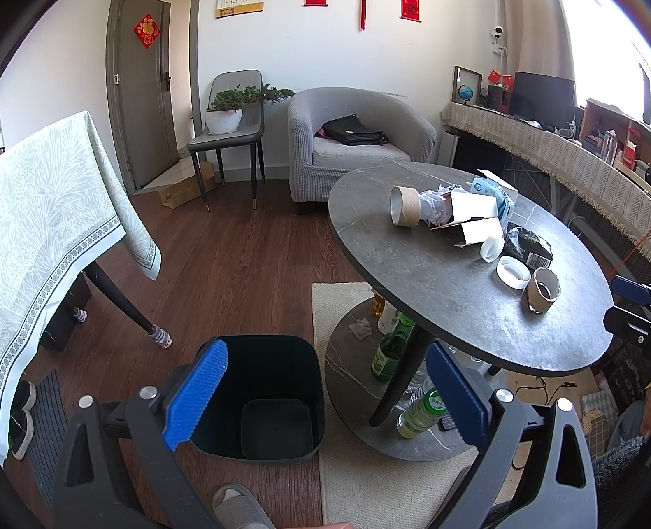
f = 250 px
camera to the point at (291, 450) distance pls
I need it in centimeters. 48.3 cm
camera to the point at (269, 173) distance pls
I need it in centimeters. 171.2 cm
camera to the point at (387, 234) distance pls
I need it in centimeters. 26.0 cm
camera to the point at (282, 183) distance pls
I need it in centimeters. 170.6 cm
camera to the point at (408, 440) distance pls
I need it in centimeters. 40.4 cm
